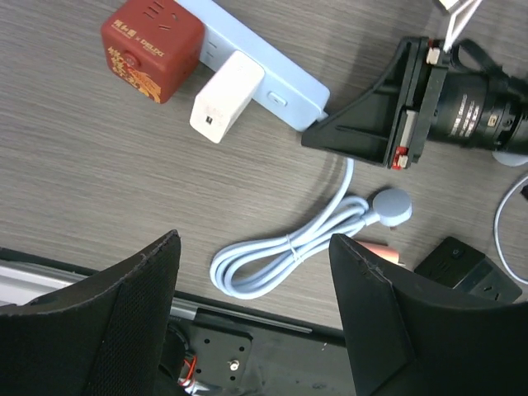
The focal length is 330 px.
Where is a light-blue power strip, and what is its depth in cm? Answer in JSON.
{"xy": [289, 91], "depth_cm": 27.4}
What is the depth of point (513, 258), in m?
0.363
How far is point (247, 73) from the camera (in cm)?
25.8
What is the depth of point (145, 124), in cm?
31.7
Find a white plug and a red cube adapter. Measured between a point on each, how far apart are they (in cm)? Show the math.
White plug: at (226, 95), depth: about 24.6 cm
Red cube adapter: at (153, 39), depth: about 23.0 cm
Offset across the image: about 6.2 cm
Depth offset = 24.6 - 23.0 = 1.6 cm
Total distance = sqrt(offset across the image^2 + depth offset^2) = sqrt(6.2^2 + 1.6^2) = 6.4 cm
